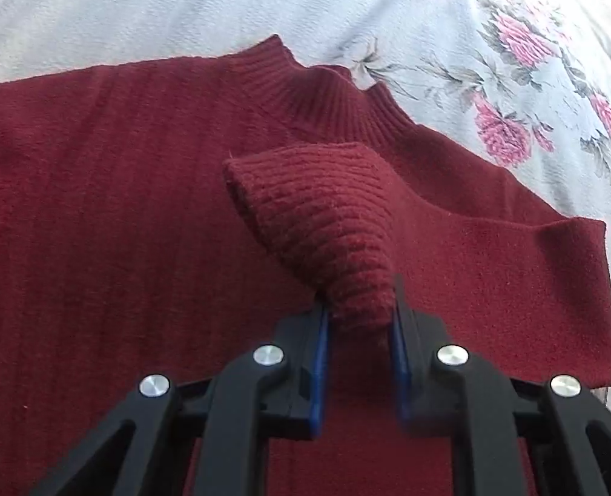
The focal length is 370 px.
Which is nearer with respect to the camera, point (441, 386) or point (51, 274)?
point (441, 386)

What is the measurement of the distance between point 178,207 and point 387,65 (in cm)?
24.5

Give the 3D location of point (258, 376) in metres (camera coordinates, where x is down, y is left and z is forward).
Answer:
(0.027, 0.010, 0.075)

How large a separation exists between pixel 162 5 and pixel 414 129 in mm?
254

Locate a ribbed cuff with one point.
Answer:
(321, 215)

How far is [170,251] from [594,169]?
0.467 metres

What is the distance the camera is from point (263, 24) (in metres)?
0.294

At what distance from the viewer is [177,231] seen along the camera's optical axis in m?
0.201

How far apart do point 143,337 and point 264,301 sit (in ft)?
0.226

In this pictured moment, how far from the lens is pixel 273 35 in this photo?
269 mm

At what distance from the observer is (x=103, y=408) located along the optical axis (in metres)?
0.150

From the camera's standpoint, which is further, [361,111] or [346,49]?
[346,49]

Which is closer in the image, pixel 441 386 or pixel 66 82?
pixel 441 386

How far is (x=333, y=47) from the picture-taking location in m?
0.310

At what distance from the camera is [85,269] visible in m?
0.173

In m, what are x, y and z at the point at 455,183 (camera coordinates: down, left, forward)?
(-0.049, -0.115, 0.267)

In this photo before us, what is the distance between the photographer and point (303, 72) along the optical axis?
26.4 cm

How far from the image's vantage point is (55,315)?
0.157 m
